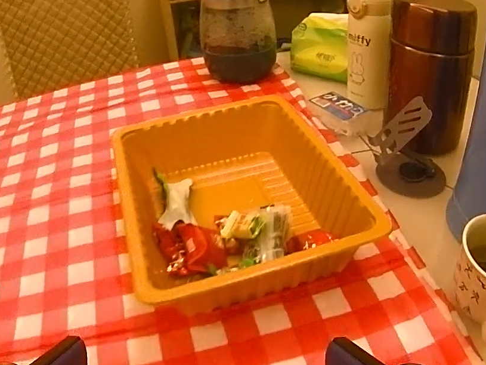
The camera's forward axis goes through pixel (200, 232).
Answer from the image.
What are the coordinates, in centimetres, of the white bottle in a camera-centered frame with axes x right, y up, z backward?
Answer:
(21.4, 30.4, -50.4)
Estimate where the jar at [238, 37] is relative to the camera in 3D, returning x, y, z in centimetres with axes x right, y up, z backward.
Answer:
(5.2, 31.0, -64.9)
